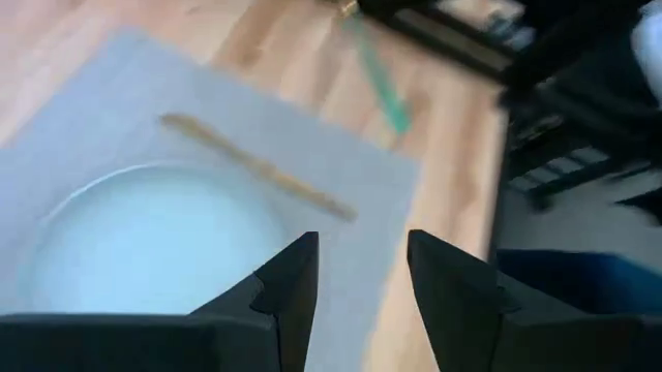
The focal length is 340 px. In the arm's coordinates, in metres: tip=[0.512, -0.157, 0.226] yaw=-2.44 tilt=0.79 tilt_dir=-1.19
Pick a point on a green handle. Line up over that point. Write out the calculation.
Green handle: pixel (378, 76)
Spot straight below the gripper: (272, 297)
Gap right in the image ≈ 0.111 m
Gap up in the image ≈ 0.266 m
Image right, in the arm's axes = (cos(yaw), sin(yaw)) = (cos(-2.44), sin(-2.44)) = (-0.764, -0.645)
Image up, in the arm's axes = (-sin(yaw), cos(yaw)) = (0.645, -0.764)
Move = gap right × image right + gap up × image up = 0.111 × (-0.764, -0.645) + 0.266 × (0.645, -0.764) = (0.087, -0.275) m
New position = tip + move = (0.512, -0.157) + (0.087, -0.275) = (0.599, -0.432) m
Distance to move = √(0.087² + (-0.275)²) = 0.288 m
Lined up before the move (within 0.02 m)? 0.288 ≥ 0.02, so no
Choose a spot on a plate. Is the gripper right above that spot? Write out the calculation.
Plate: pixel (145, 248)
Spot straight below the gripper: (272, 297)
Gap right in the image ≈ -0.110 m
Gap up in the image ≈ 0.035 m
Image right, in the arm's axes = (cos(yaw), sin(yaw)) = (cos(-2.44), sin(-2.44)) = (-0.764, -0.645)
Image up, in the arm's axes = (-sin(yaw), cos(yaw)) = (0.645, -0.764)
Move = gap right × image right + gap up × image up = -0.110 × (-0.764, -0.645) + 0.035 × (0.645, -0.764) = (0.107, 0.044) m
New position = tip + move = (0.512, -0.157) + (0.107, 0.044) = (0.619, -0.113) m
Distance to move = √(0.107² + 0.044²) = 0.116 m
Lined up (within 0.02 m)? 0.116 ≥ 0.02, so no
